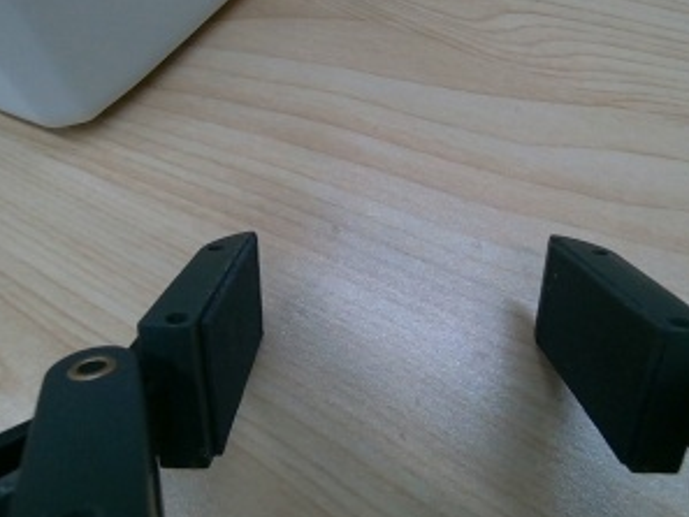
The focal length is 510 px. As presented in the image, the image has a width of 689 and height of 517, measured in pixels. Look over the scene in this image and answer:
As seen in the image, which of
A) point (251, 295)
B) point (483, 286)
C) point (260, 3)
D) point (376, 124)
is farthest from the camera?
point (260, 3)

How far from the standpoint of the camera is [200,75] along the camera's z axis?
146 millimetres

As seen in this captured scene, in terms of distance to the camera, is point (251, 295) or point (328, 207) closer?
point (251, 295)

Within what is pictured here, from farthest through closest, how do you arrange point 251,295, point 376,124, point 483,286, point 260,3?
point 260,3 → point 376,124 → point 483,286 → point 251,295

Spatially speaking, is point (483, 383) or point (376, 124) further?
point (376, 124)

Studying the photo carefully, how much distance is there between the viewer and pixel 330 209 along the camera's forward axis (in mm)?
123

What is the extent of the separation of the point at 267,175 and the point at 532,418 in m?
0.083

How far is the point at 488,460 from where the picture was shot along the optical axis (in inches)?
3.73

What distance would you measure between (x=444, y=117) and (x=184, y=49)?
8.0 centimetres

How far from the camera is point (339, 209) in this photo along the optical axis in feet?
0.403

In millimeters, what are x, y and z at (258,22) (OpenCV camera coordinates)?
(-27, -74, 157)

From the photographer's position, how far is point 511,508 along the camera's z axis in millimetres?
90

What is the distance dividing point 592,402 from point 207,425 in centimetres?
5.7

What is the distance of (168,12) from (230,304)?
3.83 inches

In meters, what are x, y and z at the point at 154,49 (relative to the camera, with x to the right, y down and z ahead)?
(-0.051, -0.056, 0.136)

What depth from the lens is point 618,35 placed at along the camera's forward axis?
0.497 feet

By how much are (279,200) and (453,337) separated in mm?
53

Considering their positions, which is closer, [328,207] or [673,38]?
[328,207]

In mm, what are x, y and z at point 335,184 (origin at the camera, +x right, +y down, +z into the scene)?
(-2, -19, 126)

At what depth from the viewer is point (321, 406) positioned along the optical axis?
100mm

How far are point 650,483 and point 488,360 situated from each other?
36 mm

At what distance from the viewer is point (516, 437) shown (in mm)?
96

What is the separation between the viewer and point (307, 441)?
97 mm
